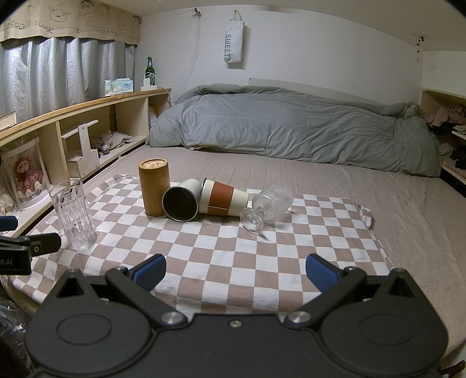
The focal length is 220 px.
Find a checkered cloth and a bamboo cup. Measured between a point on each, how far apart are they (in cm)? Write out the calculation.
Checkered cloth: pixel (233, 256), depth ≈ 39.5 cm
Bamboo cup: pixel (153, 186), depth ≈ 45.6 cm
Offset in the image plane ≈ 22.3 cm
Depth offset = 45.6 − 39.5 = 6.1 cm
Total distance = √(offset in the image plane² + depth offset²) = √(22.3² + 6.1²) = 23.1 cm
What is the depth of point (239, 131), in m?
1.109
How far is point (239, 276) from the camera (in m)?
0.354
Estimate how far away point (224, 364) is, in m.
0.039
